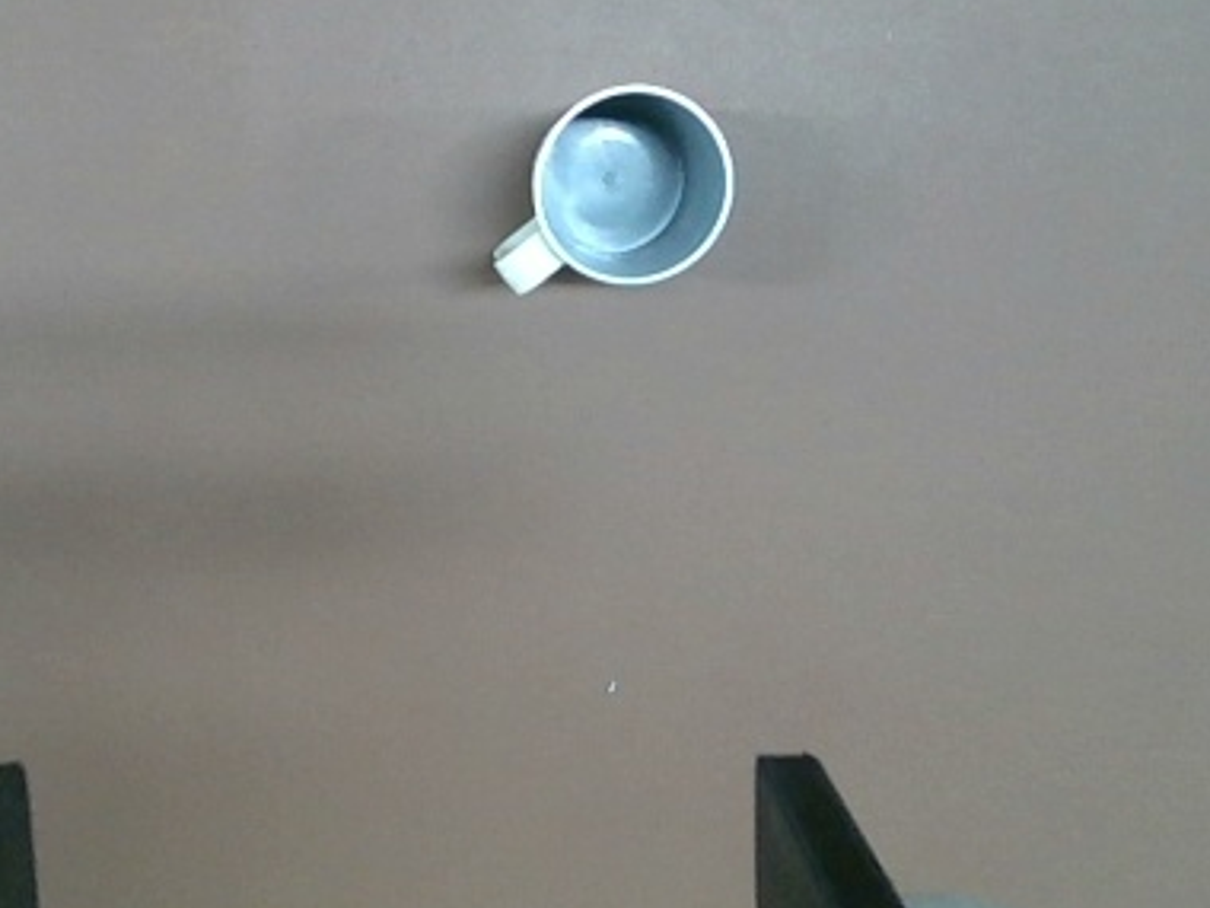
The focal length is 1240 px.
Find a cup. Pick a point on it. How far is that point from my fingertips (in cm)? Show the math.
Where the fingertips would meet: pixel (398, 778), depth ≈ 16.4 cm
Cup: pixel (638, 164), depth ≈ 59.3 cm
Forward = object depth - fingertip depth = 59.3 - 16.4 = 42.9 cm
Right of the fingertips ≈ 8.7 cm
Down from the fingertips ≈ -13.9 cm
Distance = sqrt(forward^2 + right^2 + down^2) = sqrt(42.9^2 + 8.7^2 + (-13.9)^2) = 45.9 cm
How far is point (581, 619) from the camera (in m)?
0.637
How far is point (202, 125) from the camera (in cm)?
59.5
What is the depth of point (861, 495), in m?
0.625
